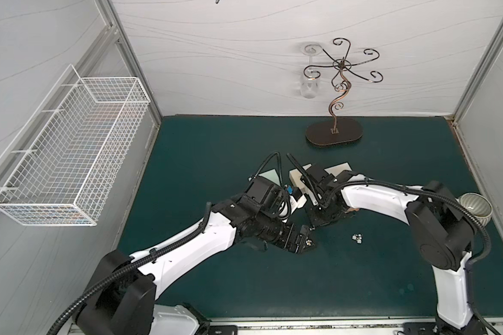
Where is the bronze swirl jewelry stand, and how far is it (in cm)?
(343, 76), 98.8 cm
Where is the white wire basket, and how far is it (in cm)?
(99, 131), 76.0 cm
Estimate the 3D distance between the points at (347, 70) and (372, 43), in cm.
14.5
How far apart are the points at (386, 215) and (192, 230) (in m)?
0.372
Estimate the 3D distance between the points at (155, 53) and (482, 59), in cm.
110.3
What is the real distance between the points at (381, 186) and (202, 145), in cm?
73.5
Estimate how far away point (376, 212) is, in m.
0.652
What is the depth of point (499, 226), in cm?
99.9
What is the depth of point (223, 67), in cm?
110.8
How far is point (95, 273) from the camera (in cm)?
43.9
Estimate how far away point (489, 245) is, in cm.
48.1
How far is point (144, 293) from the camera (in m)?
0.407
